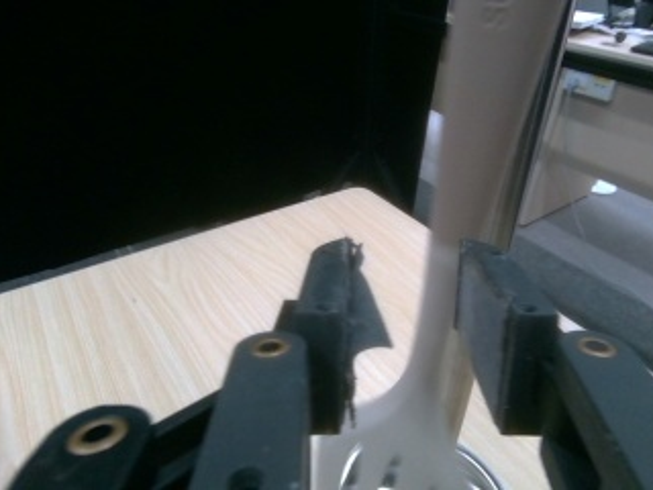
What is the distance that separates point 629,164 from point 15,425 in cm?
174.5

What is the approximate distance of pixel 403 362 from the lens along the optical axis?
1.484 ft

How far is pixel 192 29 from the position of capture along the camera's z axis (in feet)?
2.75

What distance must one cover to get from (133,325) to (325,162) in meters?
0.72

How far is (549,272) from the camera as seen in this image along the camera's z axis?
168.8cm

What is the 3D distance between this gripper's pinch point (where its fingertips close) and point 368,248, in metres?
0.51

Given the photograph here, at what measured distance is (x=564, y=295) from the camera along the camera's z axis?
5.179 ft

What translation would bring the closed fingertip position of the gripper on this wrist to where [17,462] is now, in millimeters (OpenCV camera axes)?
(-264, 167, 263)

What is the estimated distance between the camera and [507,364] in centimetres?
7.3

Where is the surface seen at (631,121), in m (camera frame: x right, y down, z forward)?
(1.026, -0.416, 1.400)

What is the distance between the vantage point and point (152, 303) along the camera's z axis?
0.53 m

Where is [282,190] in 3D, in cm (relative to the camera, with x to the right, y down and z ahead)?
(-10.5, -13.3, 110.5)

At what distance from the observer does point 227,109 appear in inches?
36.46

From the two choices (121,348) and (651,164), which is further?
(651,164)

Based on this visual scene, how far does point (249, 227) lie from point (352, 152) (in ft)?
1.85

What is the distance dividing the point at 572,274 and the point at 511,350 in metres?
1.86

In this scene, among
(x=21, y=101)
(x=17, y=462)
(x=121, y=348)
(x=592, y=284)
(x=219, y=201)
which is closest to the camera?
(x=17, y=462)

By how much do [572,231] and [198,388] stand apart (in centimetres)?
194.4

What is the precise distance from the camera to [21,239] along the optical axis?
853 millimetres

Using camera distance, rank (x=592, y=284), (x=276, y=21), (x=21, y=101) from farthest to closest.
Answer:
(x=592, y=284) > (x=276, y=21) > (x=21, y=101)

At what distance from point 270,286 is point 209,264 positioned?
9.4 centimetres

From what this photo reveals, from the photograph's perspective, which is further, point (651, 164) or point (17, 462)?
point (651, 164)

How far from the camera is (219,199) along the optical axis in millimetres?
1024

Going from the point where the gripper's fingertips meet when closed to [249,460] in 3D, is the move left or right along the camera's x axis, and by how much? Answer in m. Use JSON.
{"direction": "left", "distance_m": 0.027}

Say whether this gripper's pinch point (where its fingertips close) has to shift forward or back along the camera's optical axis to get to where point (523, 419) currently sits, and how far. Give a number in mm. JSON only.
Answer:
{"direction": "back", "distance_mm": 38}

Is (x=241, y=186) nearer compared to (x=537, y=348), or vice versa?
(x=537, y=348)

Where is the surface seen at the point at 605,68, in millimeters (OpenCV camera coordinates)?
(787, -499, 1182)
